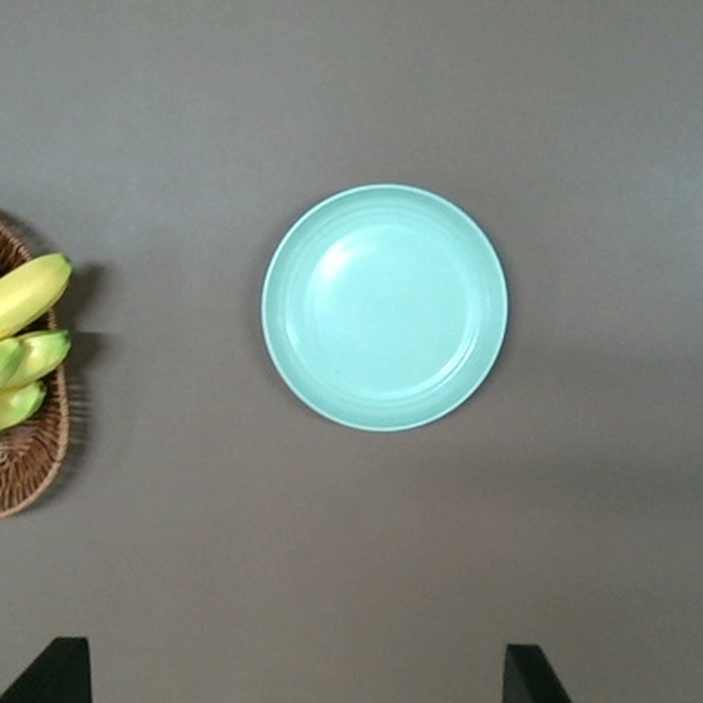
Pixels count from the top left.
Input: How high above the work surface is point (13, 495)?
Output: about 23 millimetres
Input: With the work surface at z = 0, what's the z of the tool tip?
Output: about 455 millimetres
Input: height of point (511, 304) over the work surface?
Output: about 0 millimetres
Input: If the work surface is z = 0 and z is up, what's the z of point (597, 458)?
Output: about 0 millimetres
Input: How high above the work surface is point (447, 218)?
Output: about 17 millimetres
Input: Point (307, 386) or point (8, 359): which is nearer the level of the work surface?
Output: point (307, 386)
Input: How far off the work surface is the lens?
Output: about 601 millimetres
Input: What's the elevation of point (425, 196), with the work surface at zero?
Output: about 26 millimetres
